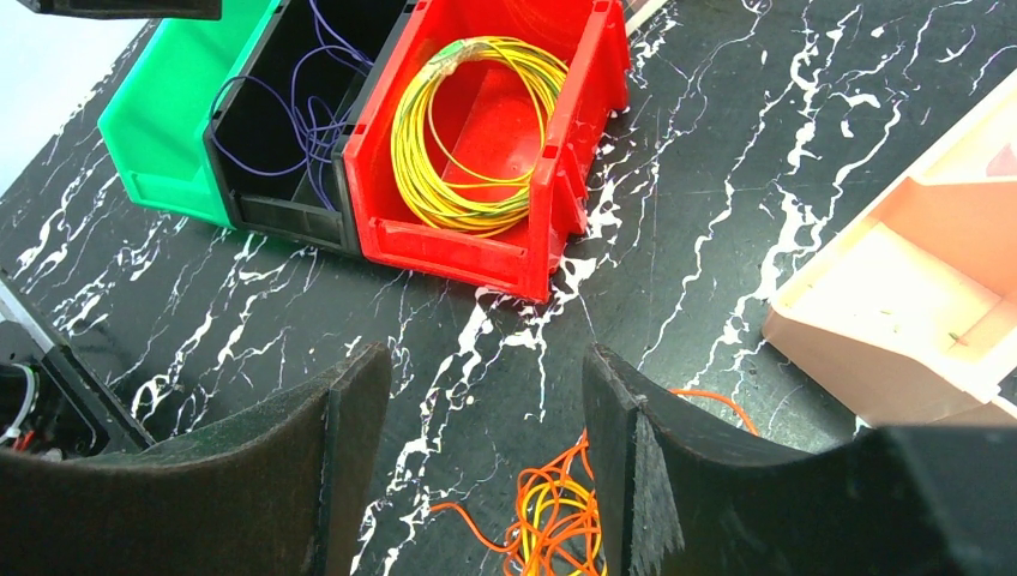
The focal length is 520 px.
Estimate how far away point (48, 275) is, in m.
0.47
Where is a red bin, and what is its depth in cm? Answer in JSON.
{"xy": [485, 119], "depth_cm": 35.8}
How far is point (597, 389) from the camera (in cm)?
12.3
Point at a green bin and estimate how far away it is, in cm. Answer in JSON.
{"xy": [154, 120], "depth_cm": 40.6}
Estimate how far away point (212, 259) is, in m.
0.41
